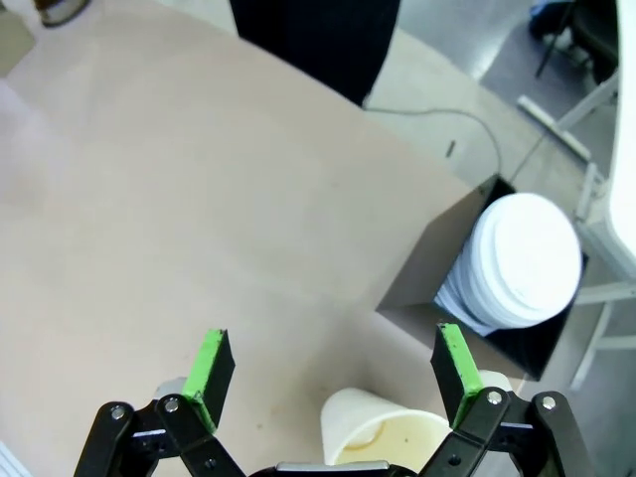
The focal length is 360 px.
(1) Is pixel (x=298, y=209) nearer the camera than pixel (x=489, y=182), or is it the reverse? Reply in plain English.
Solution: Pretty sure it's pixel (x=489, y=182).
(2) depth of pixel (x=106, y=154)
Reply in plain English.
Solution: Roughly 364 millimetres from the viewpoint.
(3) Would you say pixel (x=513, y=109) or pixel (x=95, y=97) is farther from the camera? Reply in plain English.
Solution: Pixel (x=513, y=109), by depth.
(4) Pixel (x=173, y=254): less than 200 millimetres from camera? Write 1 for yes and 0 for no.
Solution: 0
